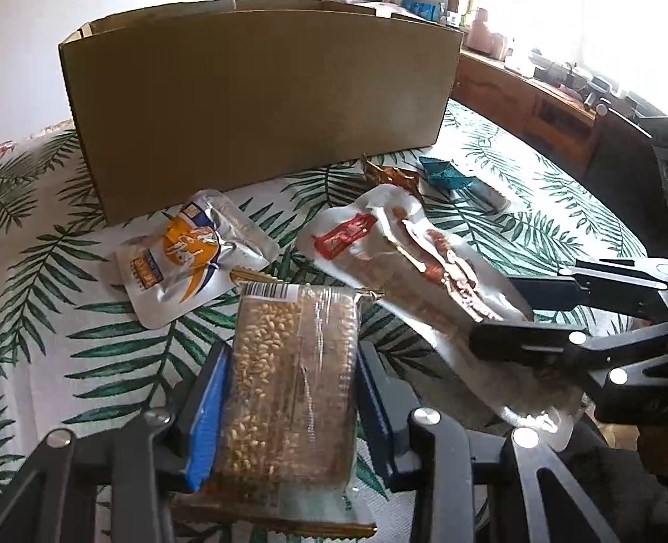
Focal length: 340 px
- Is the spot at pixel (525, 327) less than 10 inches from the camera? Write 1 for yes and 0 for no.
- 1
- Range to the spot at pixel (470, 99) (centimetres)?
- 125.7 centimetres
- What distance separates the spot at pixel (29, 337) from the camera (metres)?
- 0.121 metres
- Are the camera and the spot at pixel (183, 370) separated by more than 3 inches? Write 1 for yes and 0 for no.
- 1
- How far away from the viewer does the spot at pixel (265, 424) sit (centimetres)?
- 9.3 centimetres
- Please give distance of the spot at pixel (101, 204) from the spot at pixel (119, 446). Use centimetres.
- 16.8 centimetres
